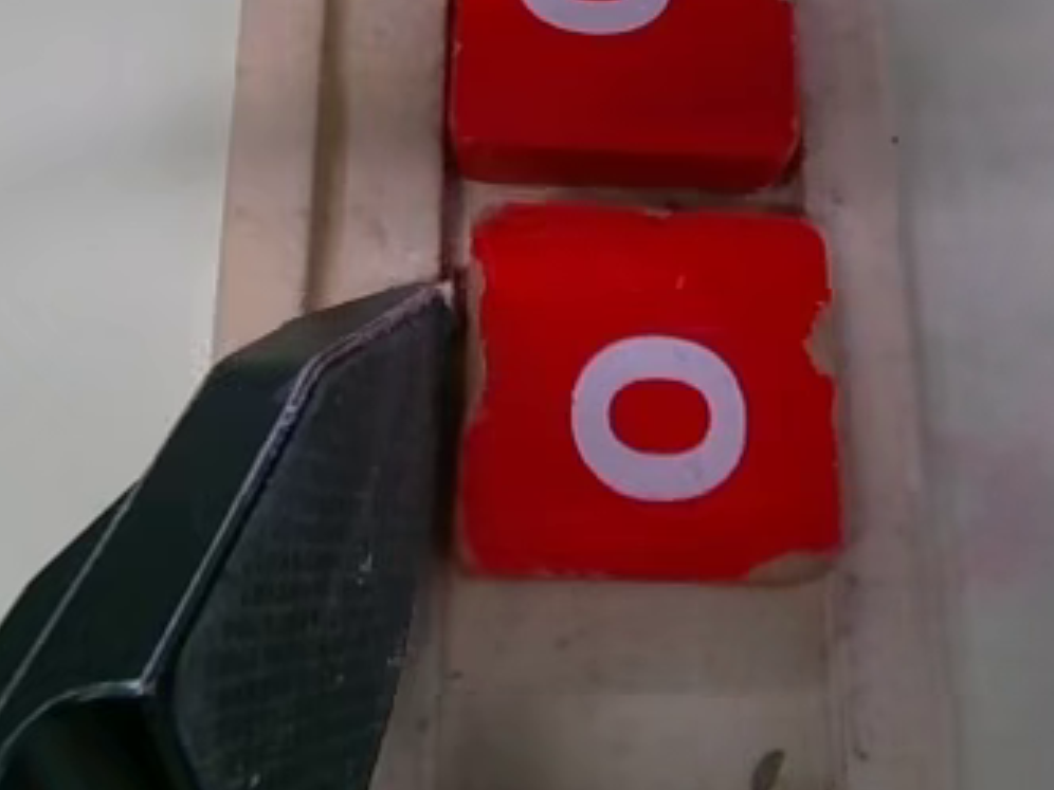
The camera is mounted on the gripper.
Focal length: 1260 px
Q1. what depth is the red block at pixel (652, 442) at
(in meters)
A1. Close to 0.101 m.

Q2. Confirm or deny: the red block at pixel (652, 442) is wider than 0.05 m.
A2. no

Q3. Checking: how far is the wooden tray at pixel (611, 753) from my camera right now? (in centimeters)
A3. Depth: 9.8 cm.

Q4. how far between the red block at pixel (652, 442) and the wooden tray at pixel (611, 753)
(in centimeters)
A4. Approximately 2.5 cm.

